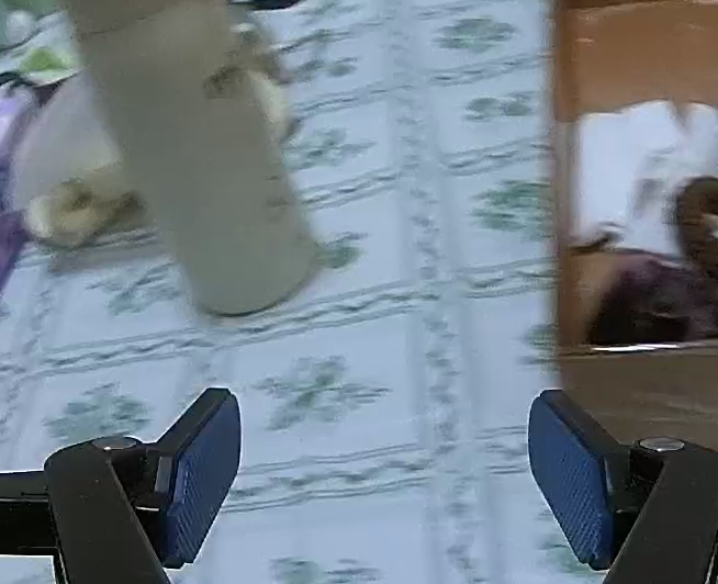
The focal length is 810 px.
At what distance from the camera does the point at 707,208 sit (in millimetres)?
279

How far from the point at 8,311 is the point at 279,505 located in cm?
20.6

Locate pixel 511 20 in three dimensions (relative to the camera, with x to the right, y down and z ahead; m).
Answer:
(0.096, -0.170, 0.492)

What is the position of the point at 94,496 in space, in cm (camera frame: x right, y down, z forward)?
(-2.9, 2.3, 8.6)

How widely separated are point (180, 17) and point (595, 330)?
183 millimetres

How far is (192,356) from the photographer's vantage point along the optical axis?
351mm

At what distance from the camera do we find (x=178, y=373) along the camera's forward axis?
0.346 metres

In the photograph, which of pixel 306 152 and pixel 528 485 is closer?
pixel 528 485

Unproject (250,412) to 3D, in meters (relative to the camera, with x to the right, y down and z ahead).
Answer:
(-0.042, 0.047, 0.319)

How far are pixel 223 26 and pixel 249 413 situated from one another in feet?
0.491

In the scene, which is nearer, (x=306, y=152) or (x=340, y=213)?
(x=340, y=213)

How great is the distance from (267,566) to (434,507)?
0.196 ft

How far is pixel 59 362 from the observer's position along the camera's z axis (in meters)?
0.368

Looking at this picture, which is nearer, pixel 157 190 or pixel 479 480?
pixel 479 480

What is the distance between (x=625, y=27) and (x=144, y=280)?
306 millimetres

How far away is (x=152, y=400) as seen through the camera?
33.7 centimetres

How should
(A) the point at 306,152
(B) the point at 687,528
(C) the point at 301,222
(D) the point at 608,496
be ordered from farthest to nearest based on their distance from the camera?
(A) the point at 306,152 → (C) the point at 301,222 → (D) the point at 608,496 → (B) the point at 687,528

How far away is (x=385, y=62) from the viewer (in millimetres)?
491

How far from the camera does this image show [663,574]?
0.219 feet

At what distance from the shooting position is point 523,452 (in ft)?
0.904

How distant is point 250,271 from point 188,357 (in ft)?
0.152

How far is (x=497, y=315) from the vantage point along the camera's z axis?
0.325 metres

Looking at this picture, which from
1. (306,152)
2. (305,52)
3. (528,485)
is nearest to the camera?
(528,485)
